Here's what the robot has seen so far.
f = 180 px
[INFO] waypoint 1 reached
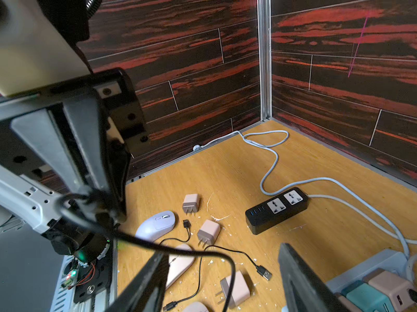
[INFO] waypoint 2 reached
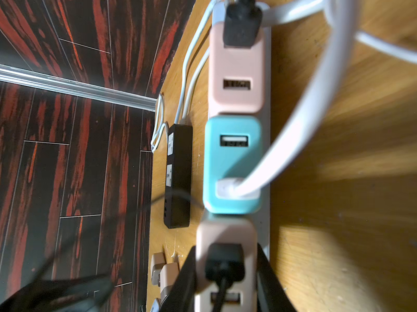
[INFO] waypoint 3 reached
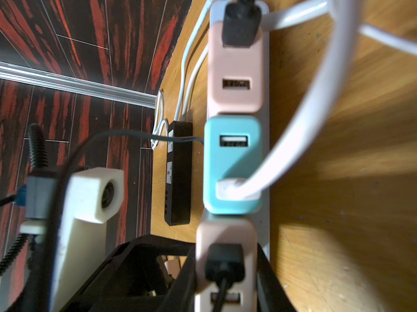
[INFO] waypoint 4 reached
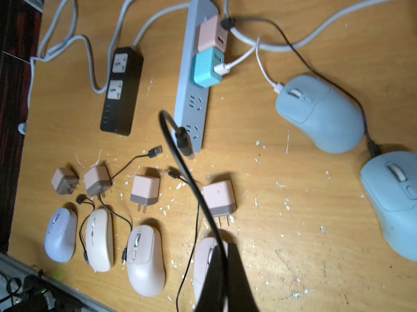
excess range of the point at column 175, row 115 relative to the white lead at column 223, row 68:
43mm.
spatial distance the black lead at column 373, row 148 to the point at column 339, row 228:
97mm.
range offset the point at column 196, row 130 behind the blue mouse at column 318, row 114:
82mm.
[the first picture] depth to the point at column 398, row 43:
339mm.
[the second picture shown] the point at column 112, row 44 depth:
476mm.
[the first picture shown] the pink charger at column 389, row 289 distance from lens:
228mm.
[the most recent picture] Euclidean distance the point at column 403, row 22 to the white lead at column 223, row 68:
221mm.
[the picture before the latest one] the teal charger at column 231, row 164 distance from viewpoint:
77mm.
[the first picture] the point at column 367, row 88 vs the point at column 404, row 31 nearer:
The point at column 404, row 31.
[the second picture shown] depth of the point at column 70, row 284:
170mm.
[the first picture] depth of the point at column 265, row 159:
600mm.
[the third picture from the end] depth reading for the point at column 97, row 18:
406mm.
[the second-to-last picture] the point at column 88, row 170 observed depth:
126mm.
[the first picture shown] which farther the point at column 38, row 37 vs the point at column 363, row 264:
The point at column 363, row 264.
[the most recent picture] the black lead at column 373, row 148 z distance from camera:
193mm.
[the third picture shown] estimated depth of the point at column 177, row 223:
277mm.
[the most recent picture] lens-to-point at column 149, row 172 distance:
337mm.
